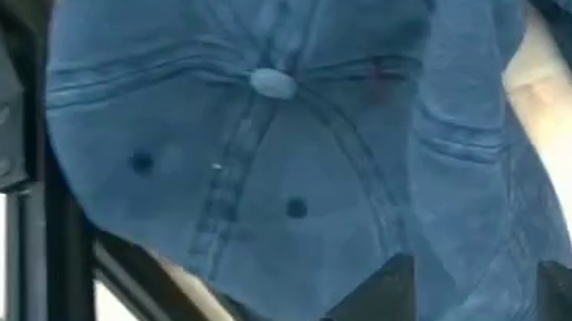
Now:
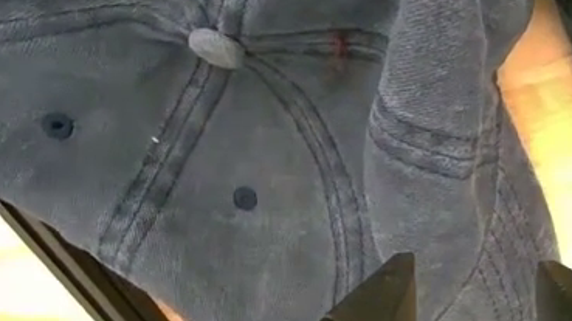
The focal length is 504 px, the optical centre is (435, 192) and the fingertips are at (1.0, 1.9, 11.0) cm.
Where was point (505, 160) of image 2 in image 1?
[515, 147]
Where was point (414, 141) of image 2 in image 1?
[453, 137]
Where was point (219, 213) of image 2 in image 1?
[277, 222]
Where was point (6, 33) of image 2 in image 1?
[108, 90]
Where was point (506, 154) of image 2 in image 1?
[515, 142]
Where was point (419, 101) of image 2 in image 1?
[457, 105]
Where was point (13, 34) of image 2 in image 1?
[112, 91]
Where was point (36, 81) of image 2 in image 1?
[127, 127]
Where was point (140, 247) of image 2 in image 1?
[221, 255]
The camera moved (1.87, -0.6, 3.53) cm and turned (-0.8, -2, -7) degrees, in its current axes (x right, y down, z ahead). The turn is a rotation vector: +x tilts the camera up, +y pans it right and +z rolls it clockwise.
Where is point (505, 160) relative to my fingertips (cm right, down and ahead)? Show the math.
Same point in image 1: (515, 147)
Lens distortion: small
With the camera's turn undone = (515, 147) rotated by (0.8, 2, 7) degrees = (539, 151)
Parallax in x = 539 − 505 = 34 px
Pixels from centre = 539 − 435 = 104 px
Depth = (focal length × move right − pixels from centre × move ahead) ÷ parallax = (504 × 1.87 − 104 × 3.53) ÷ 34 = (942.48 − 367.12) ÷ 34 = 575.36 ÷ 34 = 16.9 cm
Right of the camera = (x − centre x) × depth ÷ focal length = (505 − 435) × 16.9 ÷ 504 = 2.3 cm
Down from the camera = (y − centre y) × depth ÷ focal length = (160 − 192) × 16.9 ÷ 504 = -1.1 cm
From the fingertips = (right, down, depth) − fingertips = (2.3, -1.1, 16.9) − (1.0, 1.9, 11.0) = (1.3, -3.0, 5.9) cm
Is that point where the fingertips would close? no
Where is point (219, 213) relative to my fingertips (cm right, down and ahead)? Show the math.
Same point in image 1: (277, 222)
Lens distortion: small
With the camera's turn undone = (277, 222) rotated by (0.8, 2, 7) degrees = (294, 196)
Parallax in x = 294 − 219 = 75 px
Pixels from centre = 294 − 435 = -141 px
Depth = (focal length × move right − pixels from centre × move ahead) ÷ parallax = (504 × 1.87 − (-141) × 3.53) ÷ 75 = (942.48 − (-497.73)) ÷ 75 = 1440.21 ÷ 75 = 19.2 cm
Right of the camera = (x − centre x) × depth ÷ focal length = (219 − 435) × 19.2 ÷ 504 = -8.2 cm
Down from the camera = (y − centre y) × depth ÷ focal length = (213 − 192) × 19.2 ÷ 504 = 0.8 cm
From the fingertips = (right, down, depth) − fingertips = (-8.2, 0.8, 19.2) − (1.0, 1.9, 11.0) = (-9.2, -1.1, 8.2) cm
Is that point where the fingertips would close? no
